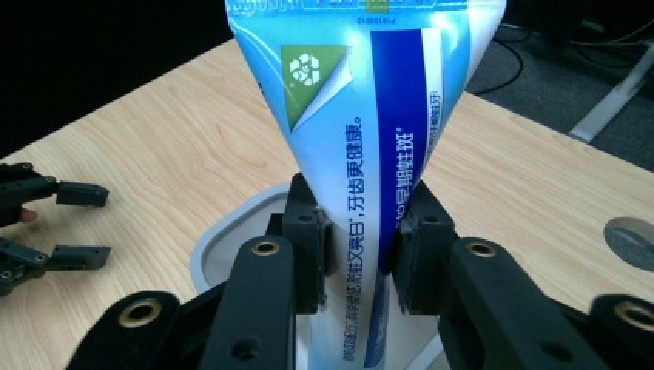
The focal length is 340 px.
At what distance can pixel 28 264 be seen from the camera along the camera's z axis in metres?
0.247

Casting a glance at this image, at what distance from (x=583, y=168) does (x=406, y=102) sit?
0.336 m

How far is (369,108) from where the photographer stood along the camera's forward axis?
0.072m

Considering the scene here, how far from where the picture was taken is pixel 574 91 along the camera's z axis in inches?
52.55

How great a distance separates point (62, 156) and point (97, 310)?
213mm

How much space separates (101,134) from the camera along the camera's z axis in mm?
401

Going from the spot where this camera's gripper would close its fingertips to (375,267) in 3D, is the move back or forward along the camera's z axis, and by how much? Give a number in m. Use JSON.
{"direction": "back", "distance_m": 0.024}

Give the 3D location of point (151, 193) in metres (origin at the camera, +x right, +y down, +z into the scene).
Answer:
(-0.177, 0.008, 0.339)

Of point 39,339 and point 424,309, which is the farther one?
point 39,339

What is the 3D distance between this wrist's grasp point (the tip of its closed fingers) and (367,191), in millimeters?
33

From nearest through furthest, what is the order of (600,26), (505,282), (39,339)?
(505,282), (39,339), (600,26)

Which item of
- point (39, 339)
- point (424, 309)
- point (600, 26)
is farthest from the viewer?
point (600, 26)

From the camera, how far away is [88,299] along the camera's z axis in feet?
0.904

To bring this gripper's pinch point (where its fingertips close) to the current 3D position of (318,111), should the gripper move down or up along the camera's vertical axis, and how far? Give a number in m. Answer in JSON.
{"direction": "up", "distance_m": 0.024}

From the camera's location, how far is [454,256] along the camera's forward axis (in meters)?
0.073

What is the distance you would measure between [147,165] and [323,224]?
13.49 inches

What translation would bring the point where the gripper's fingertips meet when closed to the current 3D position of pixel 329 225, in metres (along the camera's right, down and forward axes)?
(-0.008, 0.002, -0.027)

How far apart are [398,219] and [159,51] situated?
31.56 inches

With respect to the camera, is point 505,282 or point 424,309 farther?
point 424,309

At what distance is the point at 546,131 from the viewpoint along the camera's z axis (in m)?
0.350

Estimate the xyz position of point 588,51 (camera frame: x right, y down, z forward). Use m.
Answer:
(1.181, -0.604, 1.491)

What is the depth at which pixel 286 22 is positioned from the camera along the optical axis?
0.068 m

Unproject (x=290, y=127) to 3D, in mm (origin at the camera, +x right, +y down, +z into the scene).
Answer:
(-8, -13, 77)

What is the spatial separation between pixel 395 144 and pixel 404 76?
0.015 meters

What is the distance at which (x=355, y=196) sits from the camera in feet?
0.263

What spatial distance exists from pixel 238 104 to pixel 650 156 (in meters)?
1.392
